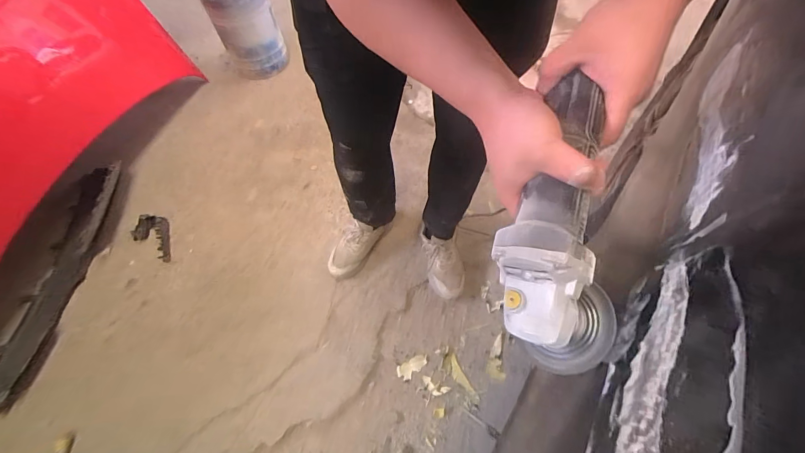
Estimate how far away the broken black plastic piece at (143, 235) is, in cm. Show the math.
Edge pixels: (162, 216), (162, 261)
True span ≈ 15.2 cm
Span in pixels = 261 - 216 = 45 px
Focal length ≈ 340 px
Distance = focal length * true span / span in pixels = 340 * 15.2 / 45 = 114.8 cm
